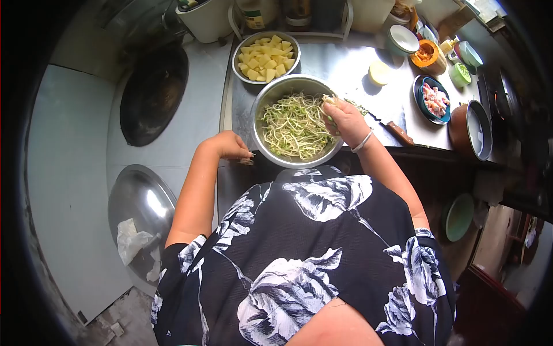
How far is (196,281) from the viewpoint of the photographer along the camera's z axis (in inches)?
5.94

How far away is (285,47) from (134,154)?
0.711 m

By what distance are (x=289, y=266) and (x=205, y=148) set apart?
274 mm

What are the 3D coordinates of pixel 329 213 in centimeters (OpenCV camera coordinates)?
(5.1, 4.5, 22.2)

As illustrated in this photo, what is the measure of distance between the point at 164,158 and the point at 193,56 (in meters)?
0.394

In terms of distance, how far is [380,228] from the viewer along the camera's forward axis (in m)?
0.199

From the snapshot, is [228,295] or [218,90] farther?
[218,90]

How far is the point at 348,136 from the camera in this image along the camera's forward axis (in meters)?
0.310

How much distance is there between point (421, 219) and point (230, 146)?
422 millimetres

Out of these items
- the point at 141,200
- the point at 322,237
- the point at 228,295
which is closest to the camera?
the point at 228,295

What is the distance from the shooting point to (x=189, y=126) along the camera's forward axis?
0.507 m

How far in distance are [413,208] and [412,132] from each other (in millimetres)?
363

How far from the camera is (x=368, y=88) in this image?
497 millimetres

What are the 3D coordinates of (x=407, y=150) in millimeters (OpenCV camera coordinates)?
(954, -230, 1201)

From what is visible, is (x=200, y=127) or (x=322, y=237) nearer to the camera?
(x=322, y=237)

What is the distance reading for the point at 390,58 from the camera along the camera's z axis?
45.9 centimetres

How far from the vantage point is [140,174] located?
19.72 inches

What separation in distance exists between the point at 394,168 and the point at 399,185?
3.4 centimetres

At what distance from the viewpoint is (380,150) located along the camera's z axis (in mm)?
305

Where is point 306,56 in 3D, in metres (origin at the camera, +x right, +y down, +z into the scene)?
(0.165, -1.185, 1.429)

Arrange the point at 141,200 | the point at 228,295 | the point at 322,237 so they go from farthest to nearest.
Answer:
1. the point at 141,200
2. the point at 322,237
3. the point at 228,295

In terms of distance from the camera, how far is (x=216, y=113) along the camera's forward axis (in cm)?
50.7
